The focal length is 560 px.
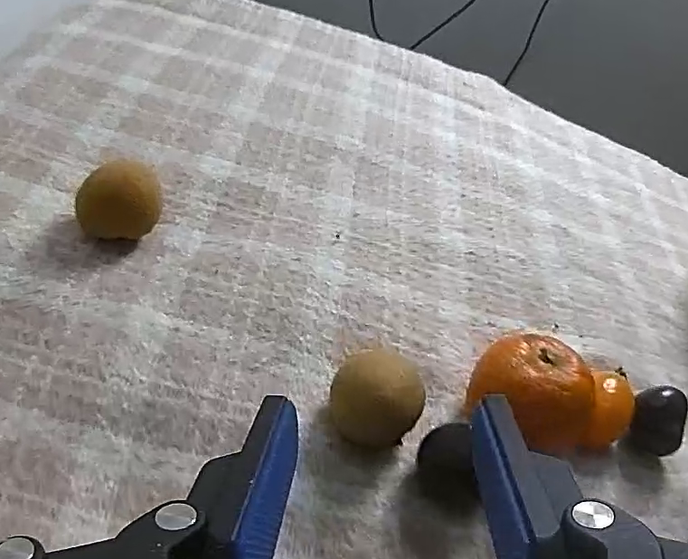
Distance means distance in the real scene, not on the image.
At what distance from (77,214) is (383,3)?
1.610ft

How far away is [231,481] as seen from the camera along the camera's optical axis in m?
0.09

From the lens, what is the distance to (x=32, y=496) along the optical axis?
0.11m

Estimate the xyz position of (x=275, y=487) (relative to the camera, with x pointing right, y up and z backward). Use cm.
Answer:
(-1.3, -3.9, -9.9)

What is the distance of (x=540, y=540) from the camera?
72 millimetres

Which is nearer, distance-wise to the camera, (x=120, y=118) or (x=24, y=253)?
(x=24, y=253)

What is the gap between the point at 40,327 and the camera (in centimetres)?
13.6

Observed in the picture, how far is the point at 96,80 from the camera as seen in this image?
8.46 inches

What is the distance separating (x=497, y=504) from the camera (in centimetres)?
9.0

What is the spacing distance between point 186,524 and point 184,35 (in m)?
0.25

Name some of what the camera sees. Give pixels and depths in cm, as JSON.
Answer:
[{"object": "brown kiwi", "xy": [378, 397], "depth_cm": 13.6}, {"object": "lone kiwi", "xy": [118, 201], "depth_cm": 15.5}]

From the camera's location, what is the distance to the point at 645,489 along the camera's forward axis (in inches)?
6.35

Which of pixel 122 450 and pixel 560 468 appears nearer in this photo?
pixel 560 468

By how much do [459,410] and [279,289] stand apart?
0.220 ft

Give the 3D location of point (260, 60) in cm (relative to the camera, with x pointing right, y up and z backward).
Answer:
(-4.4, 11.1, -26.5)

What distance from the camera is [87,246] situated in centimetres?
15.9

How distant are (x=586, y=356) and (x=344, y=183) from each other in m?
0.12

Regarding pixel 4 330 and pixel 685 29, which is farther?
pixel 685 29
